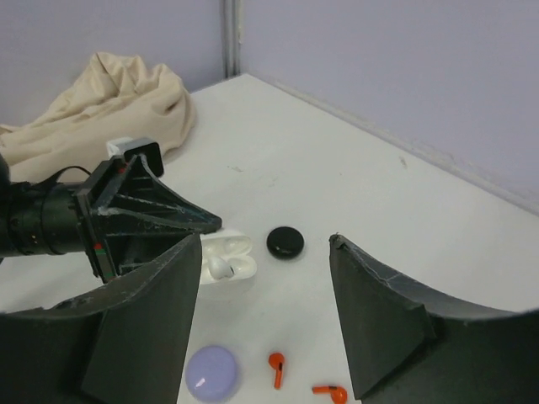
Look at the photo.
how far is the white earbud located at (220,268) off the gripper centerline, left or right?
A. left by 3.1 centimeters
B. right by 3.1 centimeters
A.
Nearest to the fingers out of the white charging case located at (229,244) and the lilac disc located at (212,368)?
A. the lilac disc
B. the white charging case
B.
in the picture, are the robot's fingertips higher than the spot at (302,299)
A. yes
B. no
A.
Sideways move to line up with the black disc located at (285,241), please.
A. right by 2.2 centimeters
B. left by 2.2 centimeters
A.
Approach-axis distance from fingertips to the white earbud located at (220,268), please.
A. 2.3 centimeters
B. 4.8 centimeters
A.
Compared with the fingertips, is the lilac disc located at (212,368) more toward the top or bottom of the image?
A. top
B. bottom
B.
